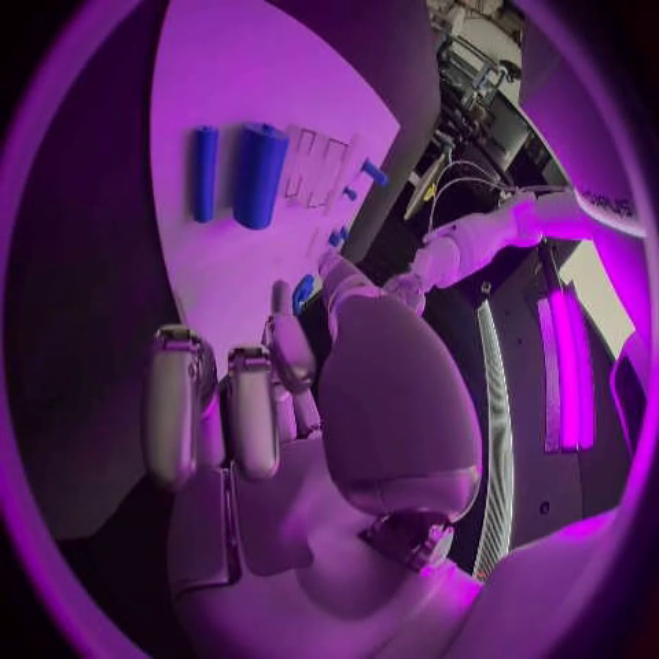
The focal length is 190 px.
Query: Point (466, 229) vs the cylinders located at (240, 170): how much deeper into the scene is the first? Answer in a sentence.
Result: Behind the cylinders located at (240, 170), at a greater camera distance, sits point (466, 229), by 23.2 cm.
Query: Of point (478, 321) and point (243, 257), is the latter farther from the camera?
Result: No
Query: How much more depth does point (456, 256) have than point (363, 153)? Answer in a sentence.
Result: Point (456, 256) is more remote from the camera than point (363, 153) by 11.3 cm.
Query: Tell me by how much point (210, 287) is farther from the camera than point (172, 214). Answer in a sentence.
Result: The camera's distance to point (210, 287) is greater than its distance to point (172, 214) by 7.6 cm.
